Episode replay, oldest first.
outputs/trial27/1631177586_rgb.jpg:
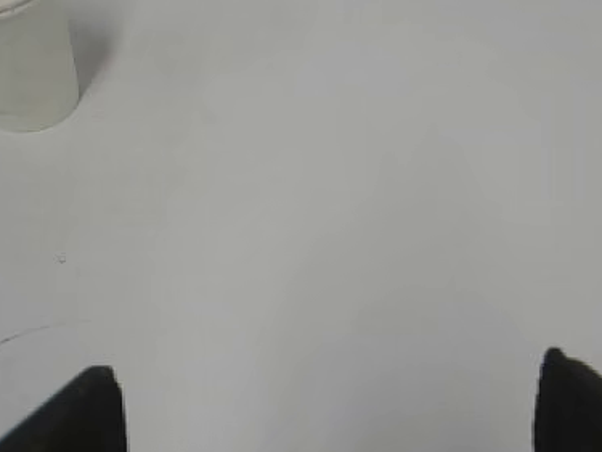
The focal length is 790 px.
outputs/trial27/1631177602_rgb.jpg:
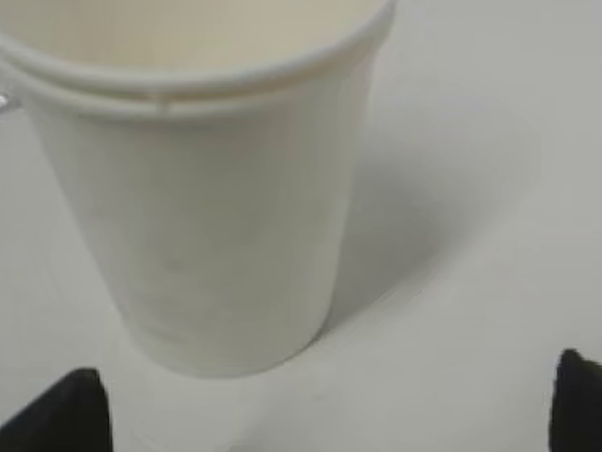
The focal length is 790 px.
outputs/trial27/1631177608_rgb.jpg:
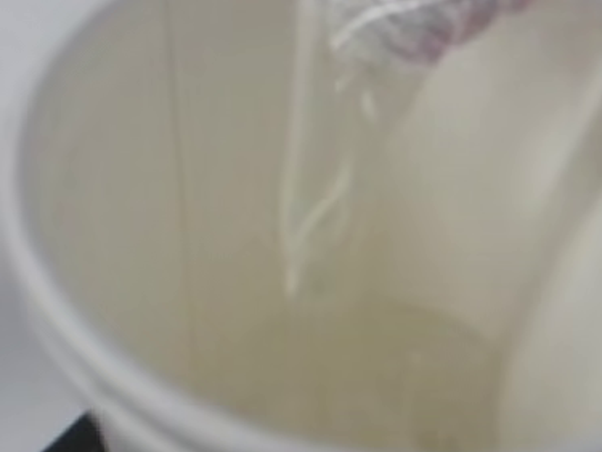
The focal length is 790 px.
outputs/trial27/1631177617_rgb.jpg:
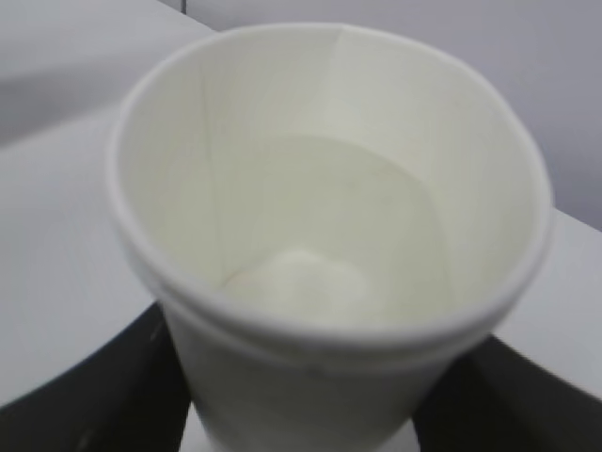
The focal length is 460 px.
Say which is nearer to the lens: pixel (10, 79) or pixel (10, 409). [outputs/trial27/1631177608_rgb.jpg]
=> pixel (10, 409)
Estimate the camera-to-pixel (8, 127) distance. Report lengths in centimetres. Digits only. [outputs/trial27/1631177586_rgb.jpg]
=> 43.9
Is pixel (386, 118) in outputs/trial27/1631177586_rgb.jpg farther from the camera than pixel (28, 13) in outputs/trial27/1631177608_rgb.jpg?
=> Yes.
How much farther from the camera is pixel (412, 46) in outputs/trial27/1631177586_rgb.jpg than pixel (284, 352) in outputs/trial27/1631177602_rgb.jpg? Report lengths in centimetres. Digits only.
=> 29.8
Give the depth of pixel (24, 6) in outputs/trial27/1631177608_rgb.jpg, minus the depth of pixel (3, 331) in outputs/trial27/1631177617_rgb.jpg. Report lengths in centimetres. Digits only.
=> 15.3
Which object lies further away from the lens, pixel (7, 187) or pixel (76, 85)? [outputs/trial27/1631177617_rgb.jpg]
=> pixel (76, 85)
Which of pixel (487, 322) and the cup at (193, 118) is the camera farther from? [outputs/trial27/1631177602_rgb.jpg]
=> pixel (487, 322)
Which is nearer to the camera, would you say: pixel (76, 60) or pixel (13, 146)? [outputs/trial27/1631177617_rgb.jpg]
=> pixel (13, 146)
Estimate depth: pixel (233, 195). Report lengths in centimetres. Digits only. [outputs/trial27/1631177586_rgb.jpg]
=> 41.6
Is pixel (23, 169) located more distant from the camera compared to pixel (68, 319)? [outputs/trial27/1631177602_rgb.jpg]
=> Yes.
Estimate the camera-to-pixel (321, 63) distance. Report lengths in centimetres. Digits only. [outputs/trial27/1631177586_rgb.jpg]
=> 47.5
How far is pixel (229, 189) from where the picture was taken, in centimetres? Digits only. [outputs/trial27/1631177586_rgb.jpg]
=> 41.8
